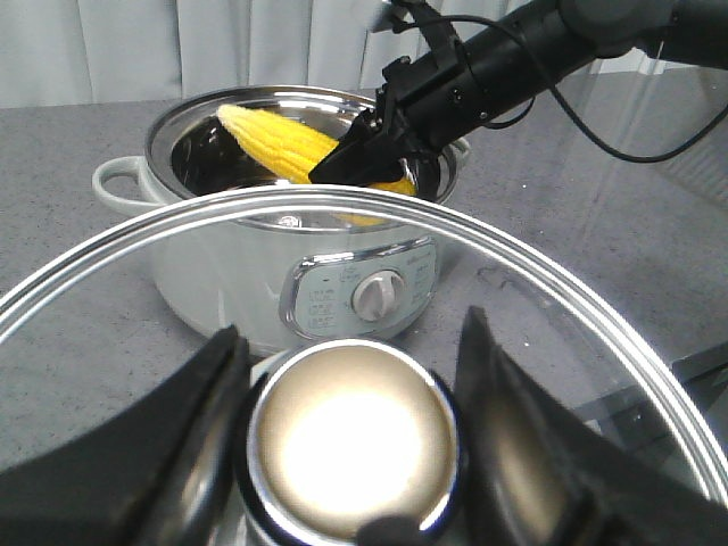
### What does the knob measure across? Use a full sentence.
The breadth of the knob is about 4.0 centimeters.

### How far does the knob lie from the point of view of this shot? Use a full sentence.
The image puts the knob at a depth of 37.1 centimeters.

### Straight-line distance, the knob at pixel (x=378, y=295) to the pot at pixel (x=337, y=273)? Use a full sentence.
The knob at pixel (x=378, y=295) and the pot at pixel (x=337, y=273) sit about 3.5 centimeters from each other.

